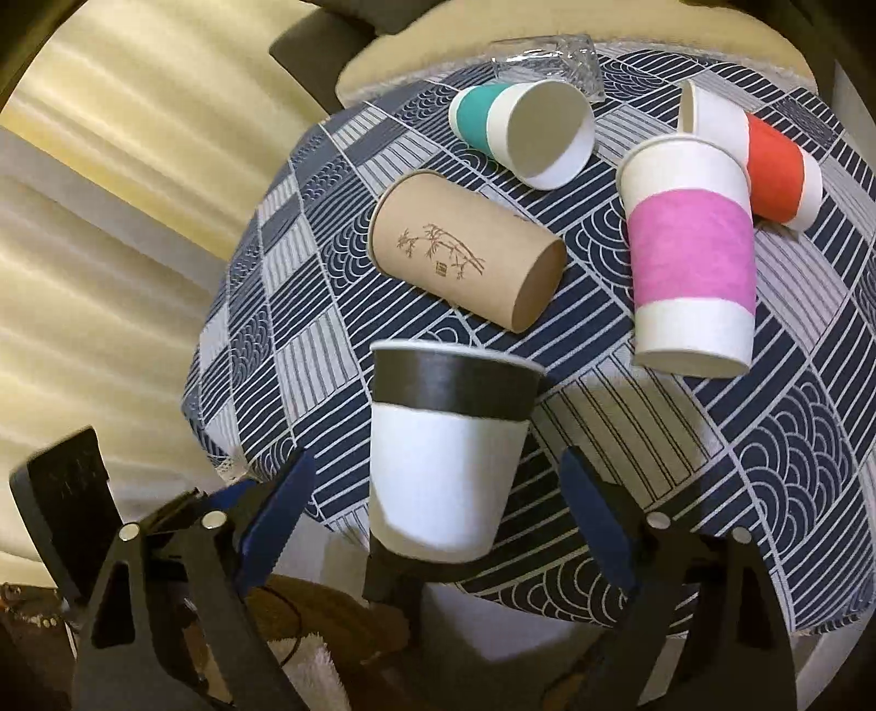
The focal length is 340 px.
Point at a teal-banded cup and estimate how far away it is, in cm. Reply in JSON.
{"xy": [536, 127], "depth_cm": 15.3}
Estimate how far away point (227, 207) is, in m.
0.736
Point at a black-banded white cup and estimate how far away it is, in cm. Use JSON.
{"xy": [451, 408], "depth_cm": 11.1}
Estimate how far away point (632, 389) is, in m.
0.138
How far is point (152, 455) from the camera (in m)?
0.620
